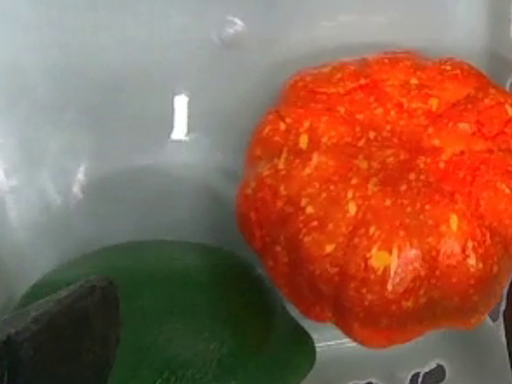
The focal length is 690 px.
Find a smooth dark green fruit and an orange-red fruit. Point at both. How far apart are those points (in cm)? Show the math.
Smooth dark green fruit: pixel (184, 351), depth ≈ 17.9 cm
Orange-red fruit: pixel (393, 193), depth ≈ 16.1 cm
Gap in the image plane ≈ 6.7 cm
Depth gap = 17.9 - 16.1 = 1.8 cm
Distance = √(gap in the image plane² + depth gap²) = √(6.7² + 1.8²) = 6.9 cm
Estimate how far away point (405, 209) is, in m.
0.160
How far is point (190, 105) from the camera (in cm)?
20.5
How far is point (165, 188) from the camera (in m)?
0.214
